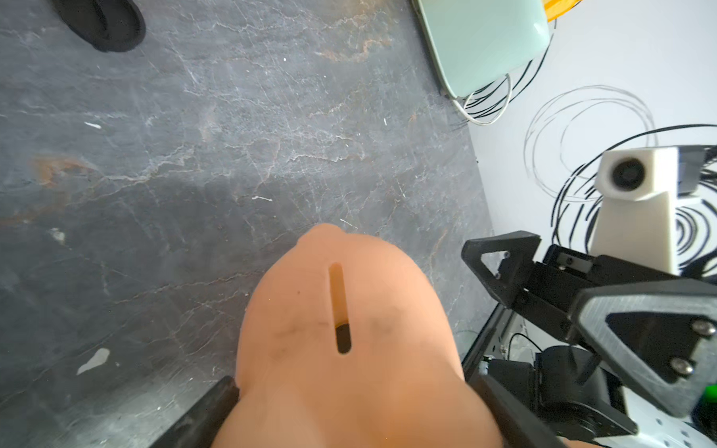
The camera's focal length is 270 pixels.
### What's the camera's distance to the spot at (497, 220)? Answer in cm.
About 63.6cm

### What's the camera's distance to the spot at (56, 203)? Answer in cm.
About 11.6cm

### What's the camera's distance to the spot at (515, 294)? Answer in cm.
About 24.3cm

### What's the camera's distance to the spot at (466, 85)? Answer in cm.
About 47.4cm

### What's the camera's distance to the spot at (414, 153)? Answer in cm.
About 38.0cm

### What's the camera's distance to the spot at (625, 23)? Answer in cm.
About 47.0cm

